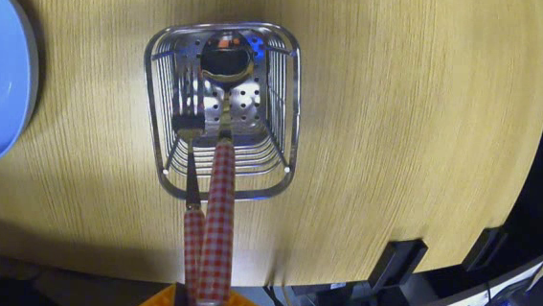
(1) Tell me how far into the scene the surface at x=135, y=205 sits, measured from the camera.
Solution: around 11 in
(2) Quick one: depth of the counter seen at x=394, y=92? If something is missing from the image, reply null.
Solution: around 10 in
(3) Calculate the distance from the surface at x=240, y=182 to the surface at x=329, y=104.
Solution: around 4 in
